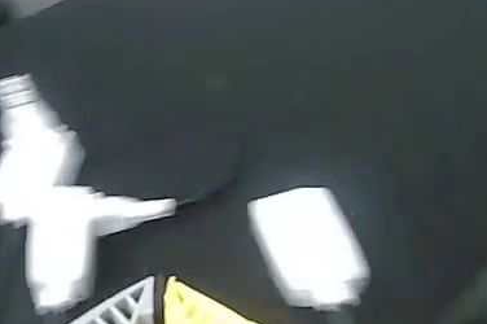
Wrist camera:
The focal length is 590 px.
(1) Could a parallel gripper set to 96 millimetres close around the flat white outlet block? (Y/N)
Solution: Y
